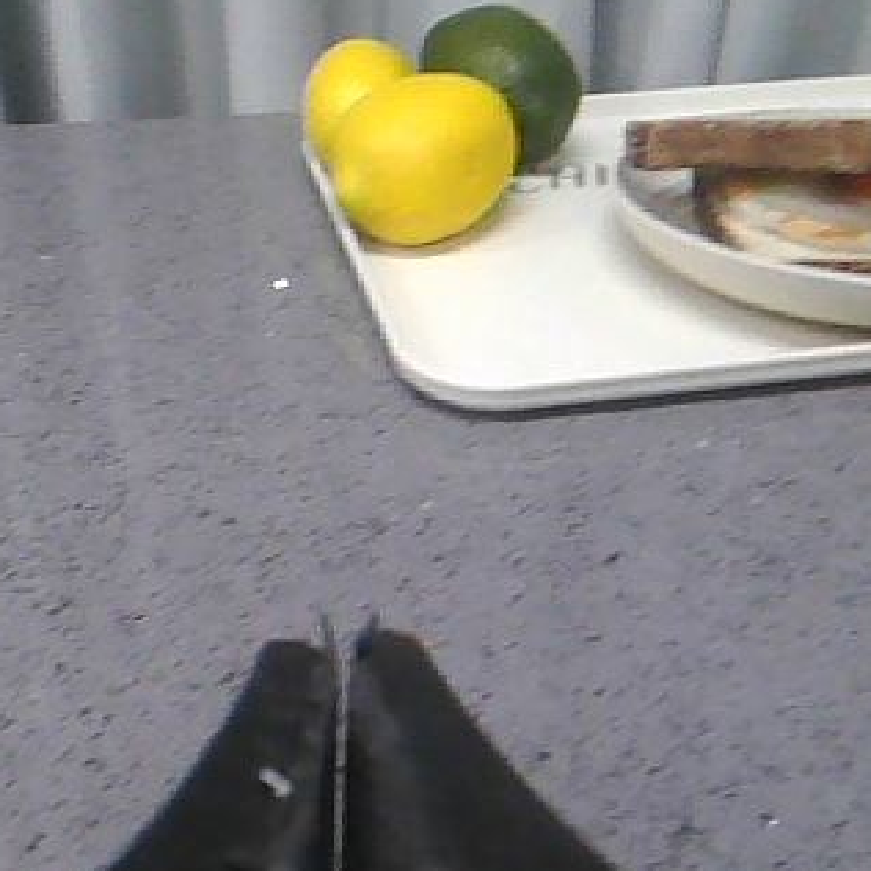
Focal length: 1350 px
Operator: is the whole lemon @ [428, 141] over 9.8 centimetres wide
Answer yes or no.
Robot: No
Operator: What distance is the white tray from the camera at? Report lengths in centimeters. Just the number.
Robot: 48.9
